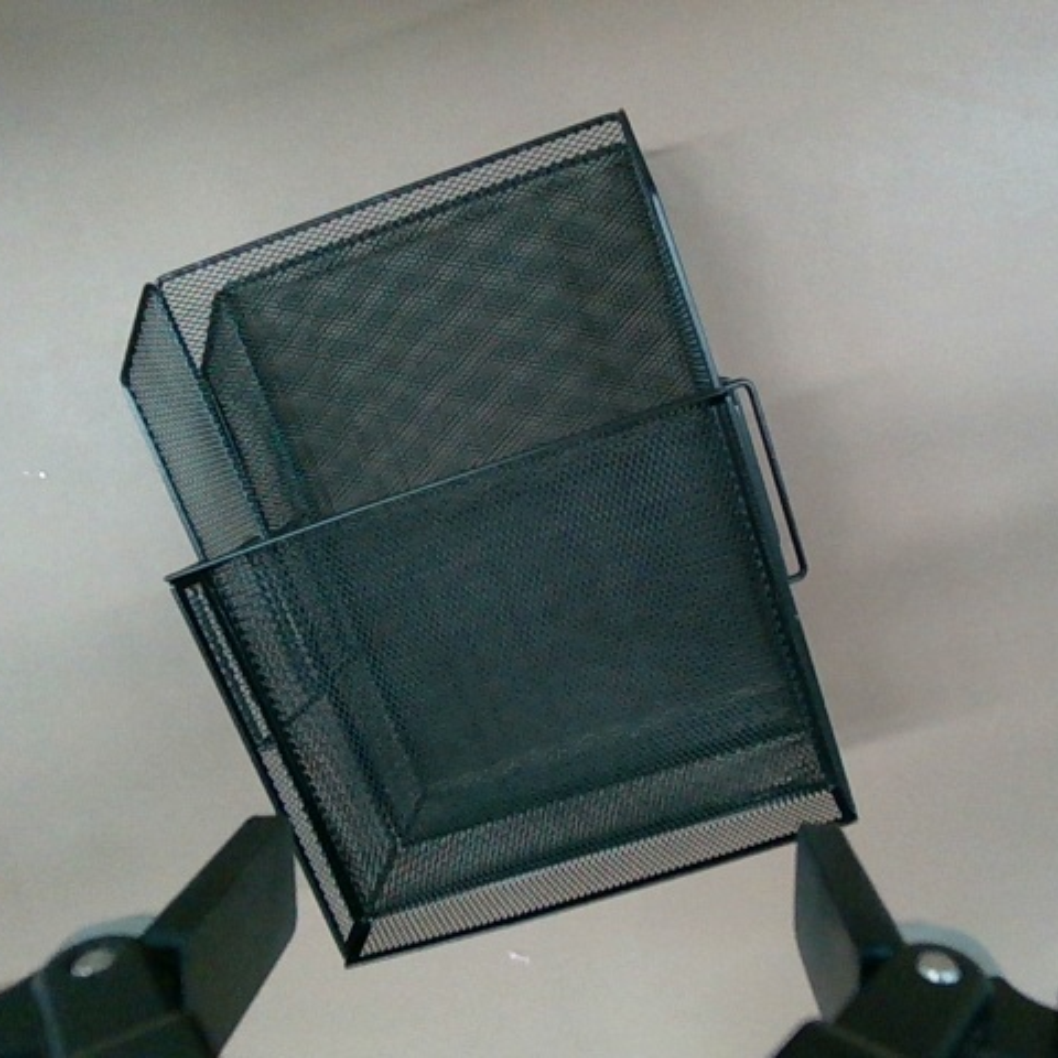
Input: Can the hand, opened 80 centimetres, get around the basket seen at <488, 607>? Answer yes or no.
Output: Yes.
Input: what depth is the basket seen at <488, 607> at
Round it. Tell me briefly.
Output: The basket seen at <488, 607> has a depth from the camera of 50 centimetres.
